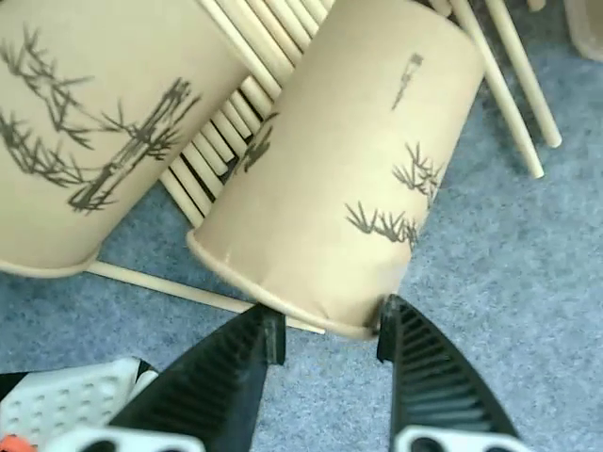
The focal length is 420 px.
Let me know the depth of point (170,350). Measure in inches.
8 in
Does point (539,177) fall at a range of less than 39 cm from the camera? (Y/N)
Y
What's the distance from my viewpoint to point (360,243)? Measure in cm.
12 cm
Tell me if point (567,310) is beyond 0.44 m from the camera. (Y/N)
N
